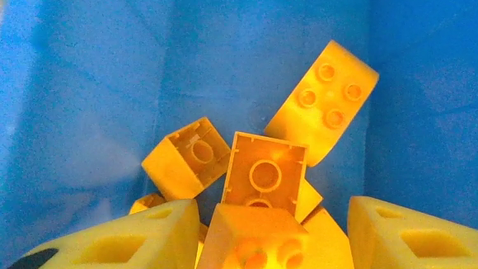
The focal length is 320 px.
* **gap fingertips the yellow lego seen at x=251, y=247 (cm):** 1.7
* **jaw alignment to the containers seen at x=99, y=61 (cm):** 6.3 to the left; 3.2 up
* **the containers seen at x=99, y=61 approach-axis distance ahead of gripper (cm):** 4.1
